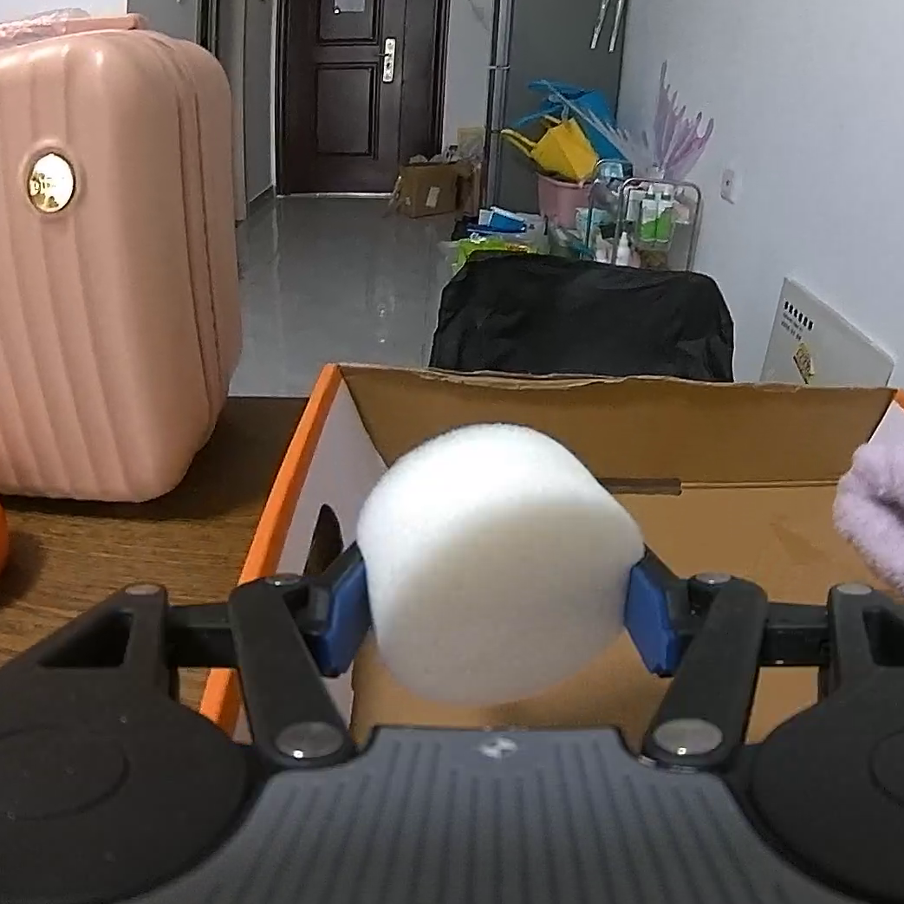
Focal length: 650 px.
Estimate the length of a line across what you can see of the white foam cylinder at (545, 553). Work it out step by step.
True size: about 5.5 cm
Edge pixels: (367, 586), (643, 536)
Apparent size = sqrt((643 - 367)^2 + (586 - 536)^2) = 280 px
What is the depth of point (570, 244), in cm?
230.1
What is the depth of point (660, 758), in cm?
5.7
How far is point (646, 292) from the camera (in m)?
1.06
